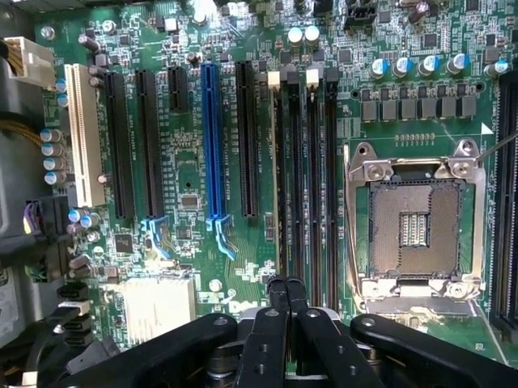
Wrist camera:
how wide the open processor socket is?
77 mm

